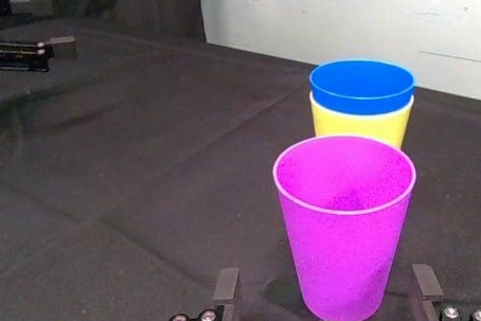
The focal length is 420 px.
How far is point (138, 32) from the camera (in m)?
0.698
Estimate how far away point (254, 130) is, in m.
0.394
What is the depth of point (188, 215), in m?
0.289
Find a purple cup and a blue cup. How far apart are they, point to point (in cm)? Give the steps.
Purple cup: pixel (344, 186), depth ≈ 22.8 cm
Blue cup: pixel (352, 86), depth ≈ 28.3 cm
Difference across the image ≈ 6.4 cm
Depth difference = 28.3 - 22.8 = 5.5 cm
Straight-line distance = sqrt(difference across the image^2 + depth difference^2) = sqrt(6.4^2 + 5.5^2) = 8.4 cm
